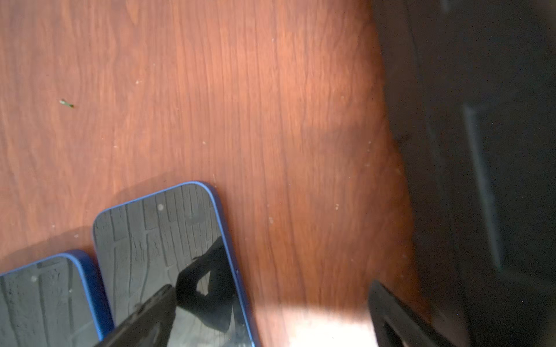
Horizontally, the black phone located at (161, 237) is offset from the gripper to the left.
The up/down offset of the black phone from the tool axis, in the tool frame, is 1 cm up.
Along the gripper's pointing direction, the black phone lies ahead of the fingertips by 2 cm.
